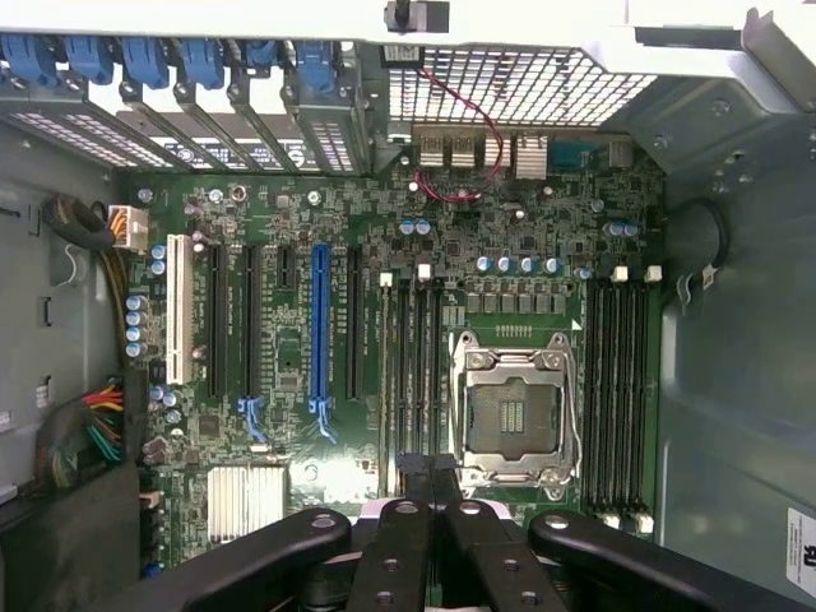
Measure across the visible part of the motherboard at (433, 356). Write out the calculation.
Actual size: about 31.1 cm
Edge pixels: (148, 371), (658, 346)
Size in pixels = sqrt((658 - 148)^2 + (371 - 346)^2) = 511 px
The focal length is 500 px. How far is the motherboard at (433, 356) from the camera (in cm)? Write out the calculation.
Depth = focal length * actual size / size in pixels = 500 * 31.1 / 511 = 30.4 cm
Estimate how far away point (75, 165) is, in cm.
26.0
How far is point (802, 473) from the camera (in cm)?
20.0
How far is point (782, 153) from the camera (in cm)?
20.3
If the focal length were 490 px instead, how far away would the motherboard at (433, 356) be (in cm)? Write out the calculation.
Depth = focal length * actual size / size in pixels = 490 * 31.1 / 511 = 29.8 cm
